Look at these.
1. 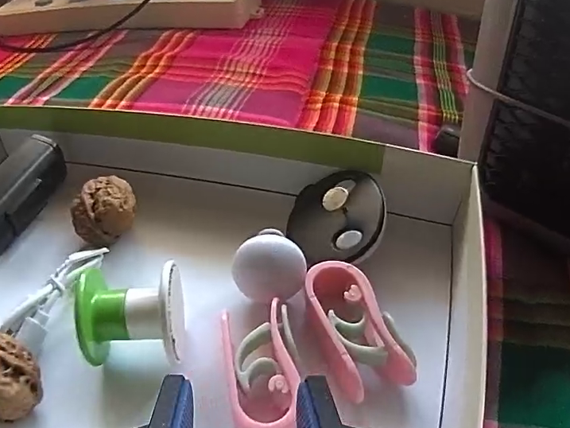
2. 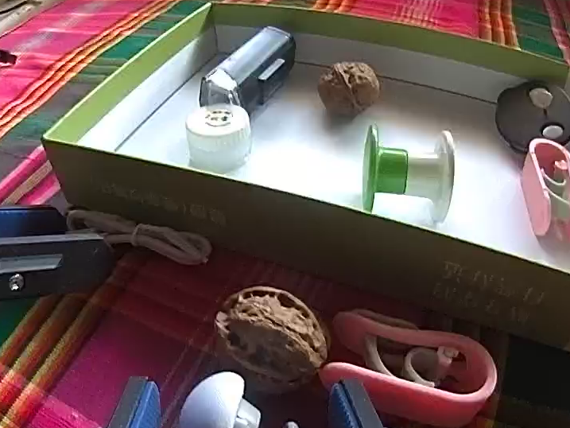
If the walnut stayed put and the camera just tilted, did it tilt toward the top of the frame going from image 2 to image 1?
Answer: no
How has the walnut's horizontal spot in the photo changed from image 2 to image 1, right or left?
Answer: left
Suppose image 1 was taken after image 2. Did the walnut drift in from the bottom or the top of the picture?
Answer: the bottom
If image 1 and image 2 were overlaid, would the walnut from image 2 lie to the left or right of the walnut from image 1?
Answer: right
